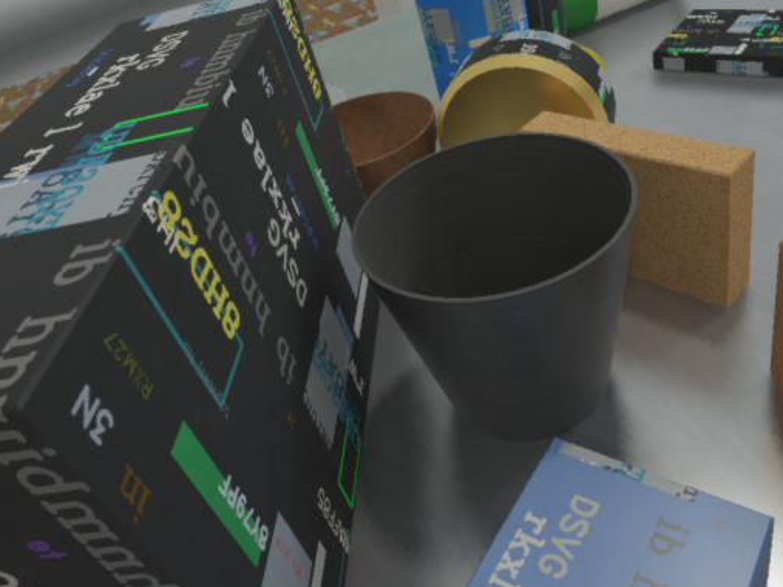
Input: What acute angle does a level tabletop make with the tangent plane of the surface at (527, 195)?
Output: around 80 deg
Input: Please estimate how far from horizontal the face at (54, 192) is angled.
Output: around 0 deg
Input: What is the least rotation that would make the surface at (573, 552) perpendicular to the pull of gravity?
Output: around 0 deg
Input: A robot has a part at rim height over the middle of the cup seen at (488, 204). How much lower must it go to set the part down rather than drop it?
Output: around 7.6 cm
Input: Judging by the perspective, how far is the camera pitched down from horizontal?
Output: around 38 deg
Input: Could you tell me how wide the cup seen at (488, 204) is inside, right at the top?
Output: around 9.0 cm
